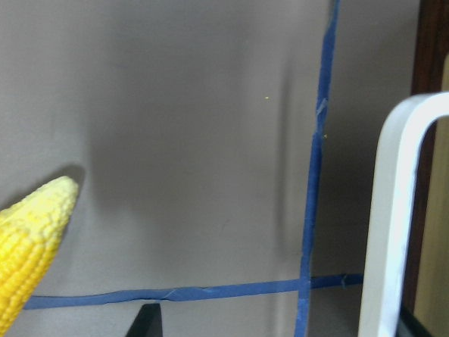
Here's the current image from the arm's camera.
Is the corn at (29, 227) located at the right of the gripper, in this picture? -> no
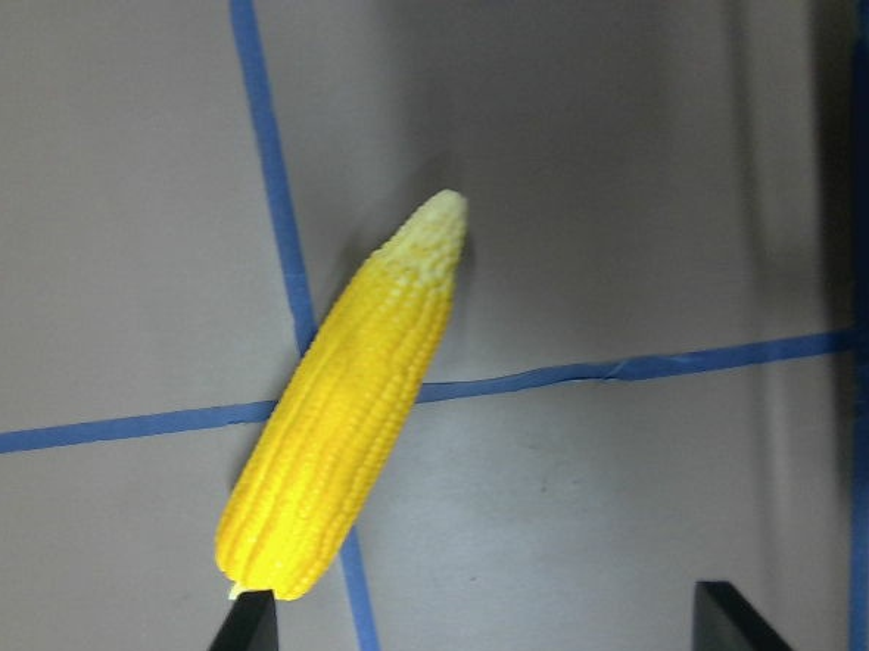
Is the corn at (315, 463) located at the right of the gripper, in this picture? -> no
